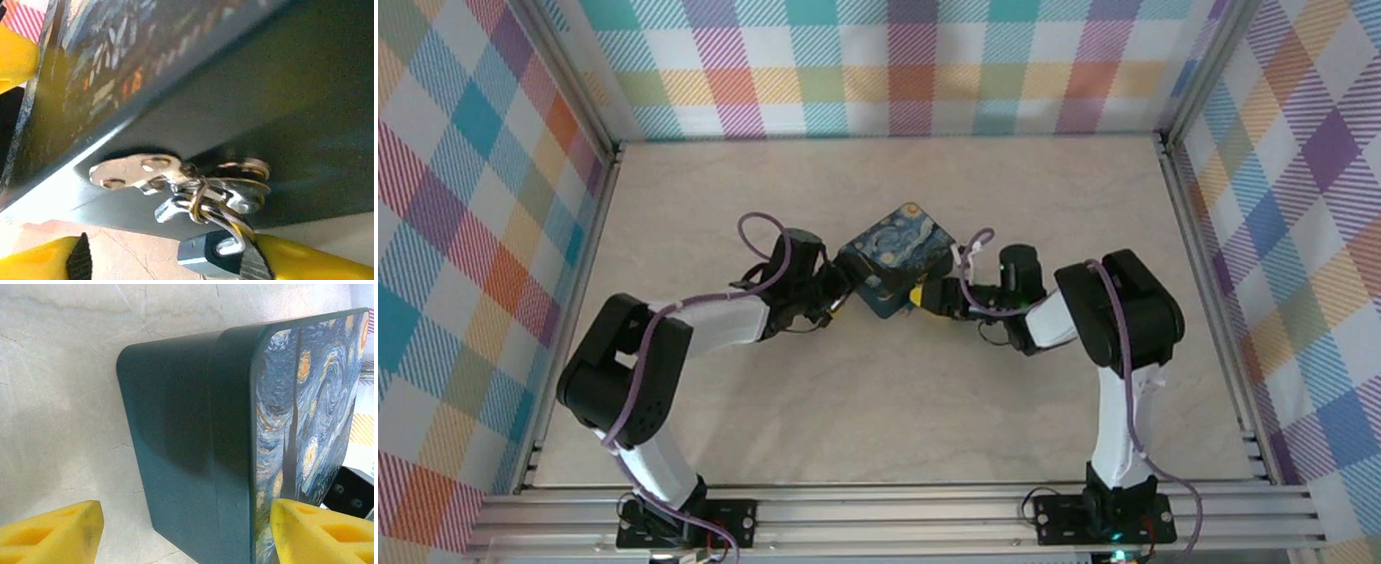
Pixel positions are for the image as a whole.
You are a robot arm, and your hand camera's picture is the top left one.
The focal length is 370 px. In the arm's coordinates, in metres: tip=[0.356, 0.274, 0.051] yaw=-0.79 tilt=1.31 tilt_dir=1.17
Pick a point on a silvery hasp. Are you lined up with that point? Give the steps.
Silvery hasp: at (144, 168)
Spot straight below the gripper: (223, 266)
Error right in the picture ≈ 0.028 m (measured parallel to the ground, though from here the point appears left of the landing spot)
Error up in the picture ≈ 0.005 m
Picture right, in the arm's axes = (cos(yaw), sin(yaw)) = (cos(-0.79), sin(-0.79)) = (0.704, -0.710)
Picture up, in the arm's axes = (-sin(yaw), cos(yaw)) = (0.710, 0.704)
Move = error right * picture right + error up * picture up = 0.028 * (0.704, -0.710) + 0.005 * (0.710, 0.704) = (0.023, -0.016) m
Target = tip + move = (0.356, 0.274) + (0.023, -0.016) = (0.379, 0.258) m
Distance to move = sqrt(0.023^2 + (-0.016)^2) = 0.028 m
Lined up (within 0.02 m)? 0.028 >= 0.02, so no
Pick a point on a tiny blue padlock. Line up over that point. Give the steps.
Tiny blue padlock: at (211, 250)
Spot straight below the gripper: (223, 266)
Error right in the picture ≈ -0.003 m
Error up in the picture ≈ 0.006 m
Picture right, in the arm's axes = (cos(yaw), sin(yaw)) = (cos(-0.79), sin(-0.79)) = (0.704, -0.710)
Picture up, in the arm's axes = (-sin(yaw), cos(yaw)) = (0.710, 0.704)
Move = error right * picture right + error up * picture up = -0.003 * (0.704, -0.710) + 0.006 * (0.710, 0.704) = (0.002, 0.006) m
Target = tip + move = (0.356, 0.274) + (0.002, 0.006) = (0.358, 0.280) m
Distance to move = sqrt(0.002^2 + 0.006^2) = 0.006 m
Lined up already (within 0.02 m)? 0.006 < 0.02, so yes
